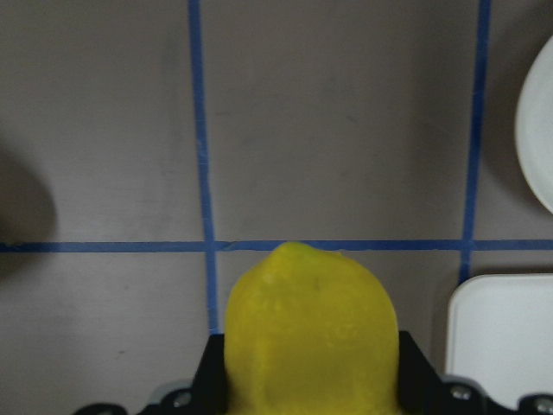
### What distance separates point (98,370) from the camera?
40.5 cm

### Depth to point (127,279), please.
38.2 cm

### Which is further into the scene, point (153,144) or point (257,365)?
point (153,144)

